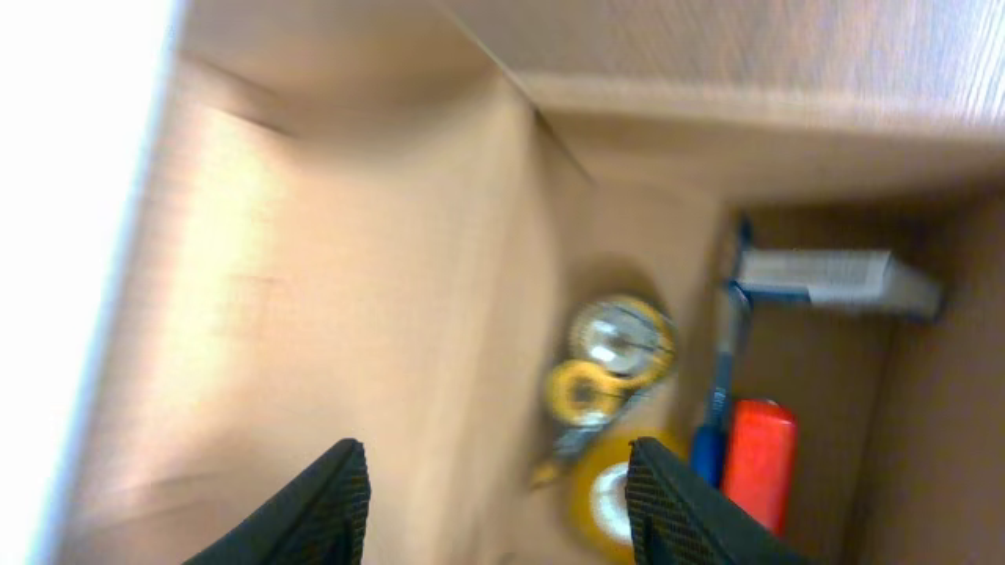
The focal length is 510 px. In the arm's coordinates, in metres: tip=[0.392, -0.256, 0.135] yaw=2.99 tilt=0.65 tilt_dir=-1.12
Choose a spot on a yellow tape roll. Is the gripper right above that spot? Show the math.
Yellow tape roll: pixel (636, 353)
Where the gripper would land: (625, 380)
Offset right in the image ≈ 0.004 m
Offset up in the image ≈ 0.012 m
Image right, in the arm's axes = (cos(yaw), sin(yaw)) = (cos(2.99), sin(2.99)) = (-0.989, 0.151)
Image up, in the arm's axes = (-sin(yaw), cos(yaw)) = (-0.151, -0.989)
Move = offset right × image right + offset up × image up = 0.004 × (-0.989, 0.151) + 0.012 × (-0.151, -0.989) = (-0.006, -0.011) m
Target = tip + move = (0.392, -0.256) + (-0.006, -0.011) = (0.386, -0.267) m
Length of the move = √((-0.006)² + (-0.011)²) = 0.013 m
Lined up (within 0.02 m)? 0.013 < 0.02, so yes
